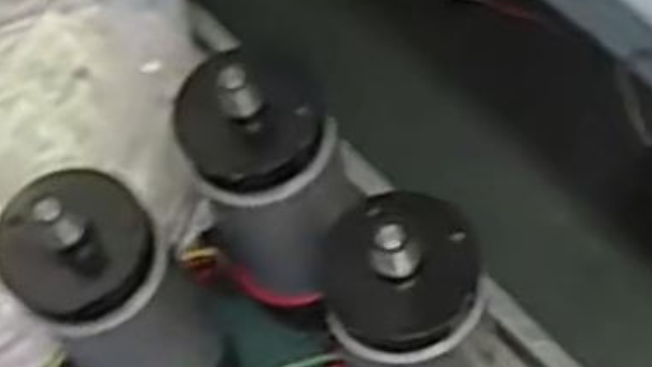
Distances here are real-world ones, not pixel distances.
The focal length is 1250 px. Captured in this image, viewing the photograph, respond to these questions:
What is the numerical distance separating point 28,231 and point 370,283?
0.556 ft

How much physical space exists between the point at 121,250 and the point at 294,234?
10.4 cm

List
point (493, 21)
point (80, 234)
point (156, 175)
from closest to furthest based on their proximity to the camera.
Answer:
point (80, 234)
point (156, 175)
point (493, 21)

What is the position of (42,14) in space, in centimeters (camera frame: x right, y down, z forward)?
(-18.6, -11.1, 86.5)

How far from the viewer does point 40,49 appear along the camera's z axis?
867 mm

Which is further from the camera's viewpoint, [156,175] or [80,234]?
[156,175]

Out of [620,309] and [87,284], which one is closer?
[87,284]

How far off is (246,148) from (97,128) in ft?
0.701

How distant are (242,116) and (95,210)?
0.087m

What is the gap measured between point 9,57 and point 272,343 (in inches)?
10.22

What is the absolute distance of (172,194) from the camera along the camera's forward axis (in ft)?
2.573

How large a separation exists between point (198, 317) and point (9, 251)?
14.5 centimetres

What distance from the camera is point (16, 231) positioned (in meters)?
0.640

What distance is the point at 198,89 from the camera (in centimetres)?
65.6

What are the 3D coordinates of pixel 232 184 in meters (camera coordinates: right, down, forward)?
(-0.048, 0.001, 0.665)

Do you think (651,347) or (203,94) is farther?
(651,347)

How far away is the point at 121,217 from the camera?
636 millimetres

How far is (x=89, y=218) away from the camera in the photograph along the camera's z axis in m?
0.631

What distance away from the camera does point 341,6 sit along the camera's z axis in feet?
2.938

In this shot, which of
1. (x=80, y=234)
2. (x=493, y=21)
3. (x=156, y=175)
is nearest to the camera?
(x=80, y=234)

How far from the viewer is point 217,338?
76.4cm

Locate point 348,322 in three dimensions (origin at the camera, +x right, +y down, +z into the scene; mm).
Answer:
(11, 68, 612)

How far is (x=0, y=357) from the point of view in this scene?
77.3 cm
